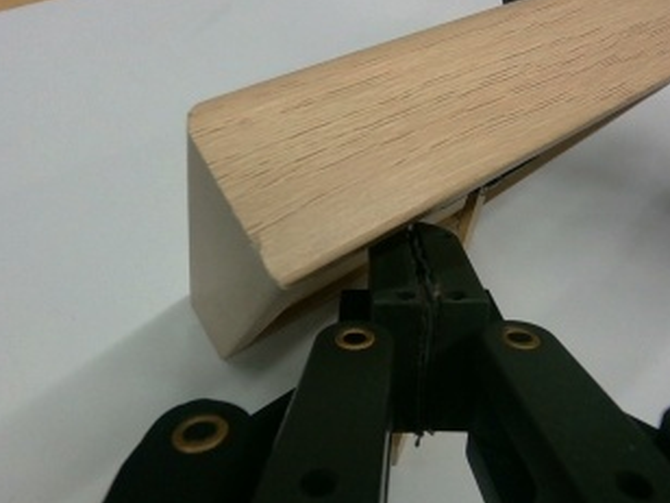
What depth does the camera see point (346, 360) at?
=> about 68 mm
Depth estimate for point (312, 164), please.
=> about 64 mm
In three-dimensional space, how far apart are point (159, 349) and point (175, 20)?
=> about 224 mm
